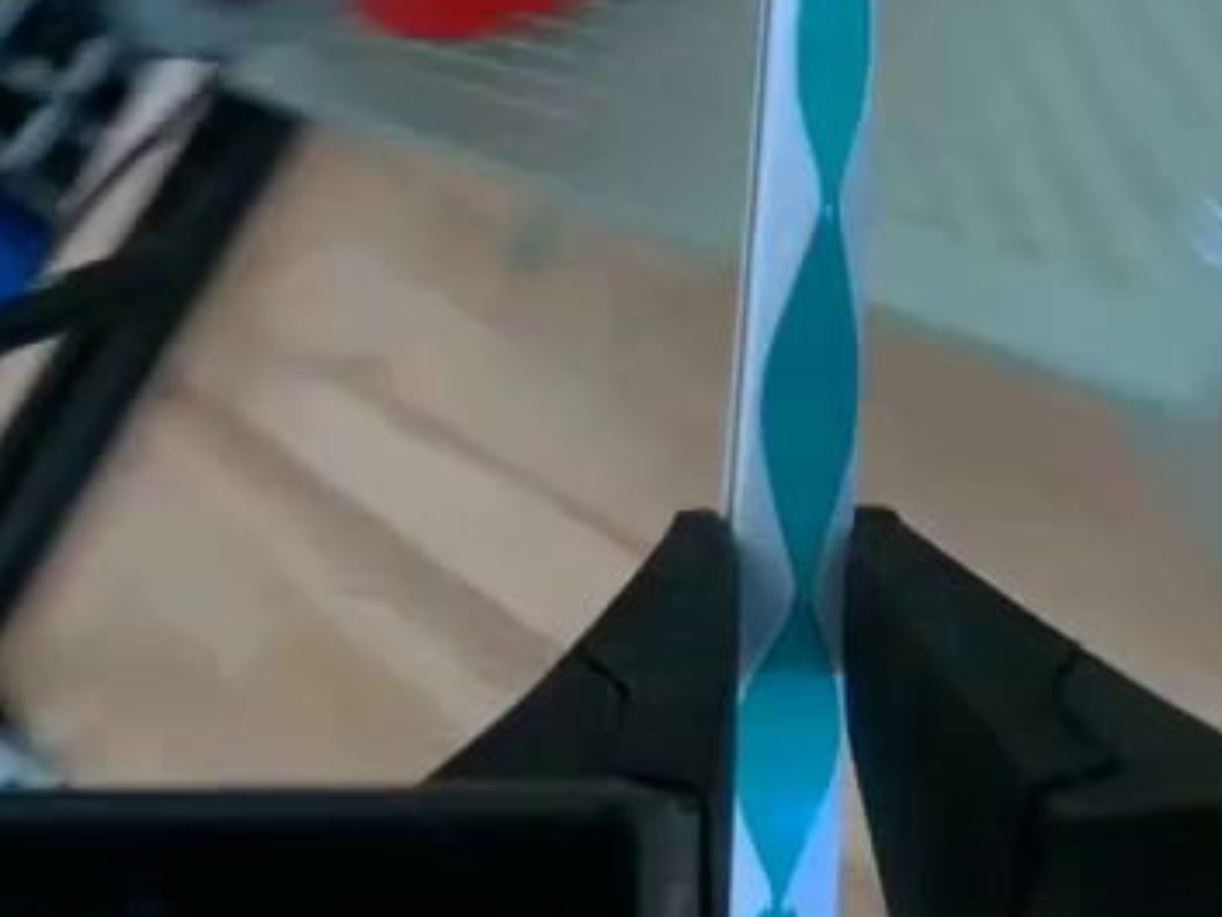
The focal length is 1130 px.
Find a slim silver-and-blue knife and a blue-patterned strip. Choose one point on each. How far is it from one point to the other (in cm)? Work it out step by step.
Slim silver-and-blue knife: pixel (803, 255), depth ≈ 10.5 cm
Blue-patterned strip: pixel (775, 644), depth ≈ 9.7 cm
Gap in the image plane ≈ 3.4 cm
Depth gap = 10.5 - 9.7 = 0.8 cm
Distance = √(gap in the image plane² + depth gap²) = √(3.4² + 0.8²) = 3.5 cm
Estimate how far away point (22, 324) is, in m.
0.551
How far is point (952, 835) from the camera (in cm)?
7.2
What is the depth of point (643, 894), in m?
0.037
